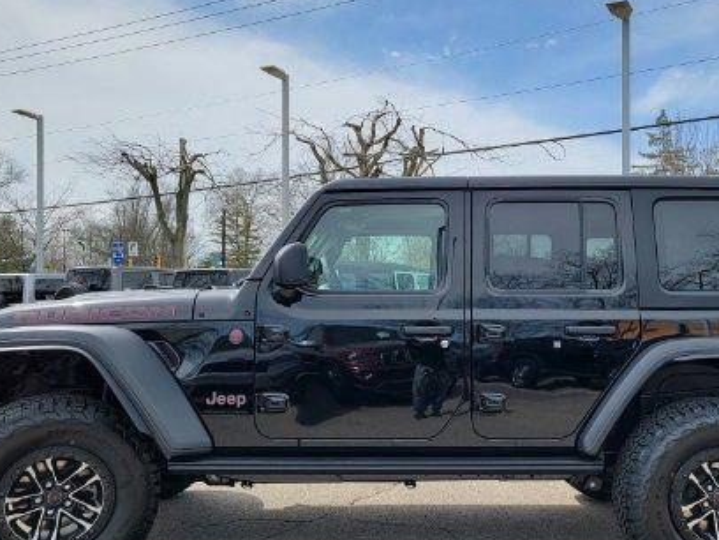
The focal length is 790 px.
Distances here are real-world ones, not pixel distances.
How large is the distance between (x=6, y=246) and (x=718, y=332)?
207 feet

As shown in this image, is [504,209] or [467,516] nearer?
[504,209]

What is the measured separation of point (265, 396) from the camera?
3853 mm

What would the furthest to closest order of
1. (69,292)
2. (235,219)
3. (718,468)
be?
1. (235,219)
2. (69,292)
3. (718,468)

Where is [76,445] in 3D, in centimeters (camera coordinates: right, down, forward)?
(-132, 82, 380)

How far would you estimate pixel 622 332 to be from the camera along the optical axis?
375cm

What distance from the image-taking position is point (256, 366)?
3.87 meters

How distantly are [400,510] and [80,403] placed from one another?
2.20 meters

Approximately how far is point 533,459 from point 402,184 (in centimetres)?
152

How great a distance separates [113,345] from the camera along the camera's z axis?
3.82 meters

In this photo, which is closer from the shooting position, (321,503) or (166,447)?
(166,447)

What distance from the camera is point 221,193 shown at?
138ft

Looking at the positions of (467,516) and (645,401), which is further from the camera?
(467,516)

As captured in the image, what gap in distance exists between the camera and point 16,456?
12.4 feet

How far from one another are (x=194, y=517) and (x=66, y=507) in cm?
136

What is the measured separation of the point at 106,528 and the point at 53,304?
1.16m

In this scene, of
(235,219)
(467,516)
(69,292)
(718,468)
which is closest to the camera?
(718,468)

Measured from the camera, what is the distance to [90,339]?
3.82 m

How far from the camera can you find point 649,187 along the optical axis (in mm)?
3930

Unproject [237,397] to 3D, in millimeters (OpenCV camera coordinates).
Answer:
(-589, 620, 3870)

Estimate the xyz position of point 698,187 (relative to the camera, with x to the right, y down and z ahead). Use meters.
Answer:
(1.72, -0.42, 3.91)

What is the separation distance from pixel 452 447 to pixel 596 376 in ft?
2.57

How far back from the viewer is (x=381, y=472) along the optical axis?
3763 mm
